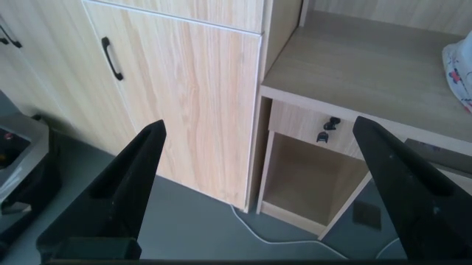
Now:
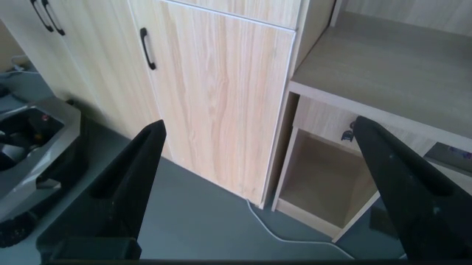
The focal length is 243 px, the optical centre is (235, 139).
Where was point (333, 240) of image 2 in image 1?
[319, 237]
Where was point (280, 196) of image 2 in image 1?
[264, 199]
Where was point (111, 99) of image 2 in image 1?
[81, 112]
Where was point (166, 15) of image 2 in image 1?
[127, 23]
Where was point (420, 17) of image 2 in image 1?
[385, 14]
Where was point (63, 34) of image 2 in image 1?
[20, 46]
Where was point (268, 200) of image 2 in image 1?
[251, 204]
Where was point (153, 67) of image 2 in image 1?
[120, 77]
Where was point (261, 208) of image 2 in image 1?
[246, 212]
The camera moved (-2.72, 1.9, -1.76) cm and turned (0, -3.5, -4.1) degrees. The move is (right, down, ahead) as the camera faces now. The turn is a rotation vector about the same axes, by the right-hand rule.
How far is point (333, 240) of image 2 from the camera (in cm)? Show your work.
In image 1: (319, 237)
Lens distortion: small
Corrected for the turn = (319, 237) rotated by (0, 3.5, 4.1) degrees = (329, 246)
Parallax in y = 246 - 240 = 6 px, too small to triangulate
Depth ~ 99.4 cm
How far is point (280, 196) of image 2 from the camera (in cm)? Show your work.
In image 1: (264, 199)
Lens distortion: small
Corrected for the turn = (264, 199) rotated by (0, 3.5, 4.1) degrees = (275, 202)
Parallax in y = 202 - 196 = 6 px, too small to triangulate
Depth ~ 98.7 cm
